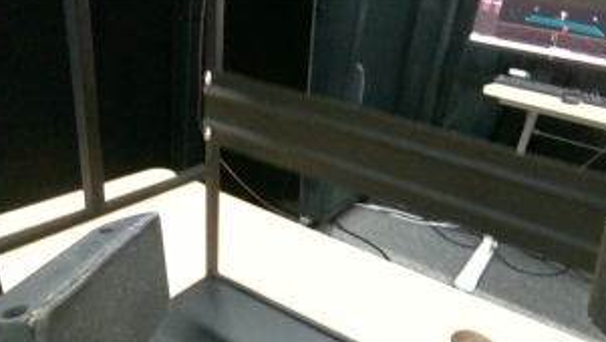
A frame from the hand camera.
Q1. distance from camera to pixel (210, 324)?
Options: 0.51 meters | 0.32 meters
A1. 0.32 meters

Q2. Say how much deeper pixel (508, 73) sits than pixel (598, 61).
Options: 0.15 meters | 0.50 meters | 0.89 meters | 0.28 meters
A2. 0.28 meters

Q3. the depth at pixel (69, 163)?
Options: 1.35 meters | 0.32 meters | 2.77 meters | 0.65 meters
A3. 1.35 meters

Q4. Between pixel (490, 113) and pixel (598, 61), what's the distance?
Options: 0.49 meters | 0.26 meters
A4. 0.49 meters

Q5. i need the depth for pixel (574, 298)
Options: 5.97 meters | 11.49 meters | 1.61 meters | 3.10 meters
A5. 1.61 meters

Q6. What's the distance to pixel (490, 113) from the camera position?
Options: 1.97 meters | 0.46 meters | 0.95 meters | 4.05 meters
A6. 1.97 meters

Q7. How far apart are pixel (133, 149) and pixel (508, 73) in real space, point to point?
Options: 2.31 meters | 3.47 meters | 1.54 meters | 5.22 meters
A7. 1.54 meters

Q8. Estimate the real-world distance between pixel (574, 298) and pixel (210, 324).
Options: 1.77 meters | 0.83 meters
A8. 1.77 meters

